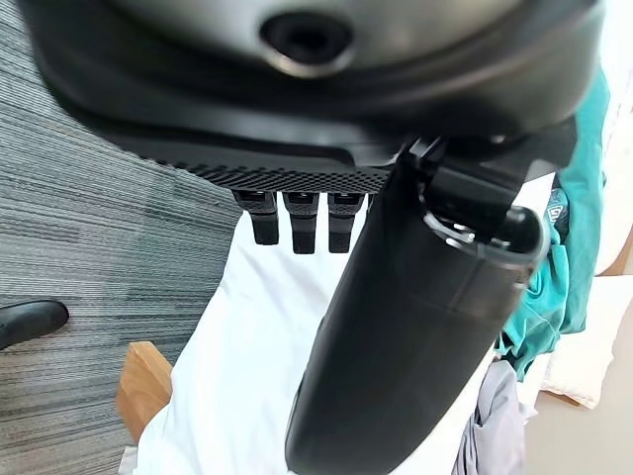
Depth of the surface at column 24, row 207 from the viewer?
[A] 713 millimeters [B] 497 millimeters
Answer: [B]
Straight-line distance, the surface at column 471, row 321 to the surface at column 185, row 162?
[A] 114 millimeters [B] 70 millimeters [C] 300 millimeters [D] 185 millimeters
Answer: [B]
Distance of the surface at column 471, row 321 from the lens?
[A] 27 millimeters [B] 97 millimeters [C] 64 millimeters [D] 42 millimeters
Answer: [C]
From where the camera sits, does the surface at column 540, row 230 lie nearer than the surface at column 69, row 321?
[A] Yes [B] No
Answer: [A]
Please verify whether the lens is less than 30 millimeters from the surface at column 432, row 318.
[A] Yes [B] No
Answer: [B]
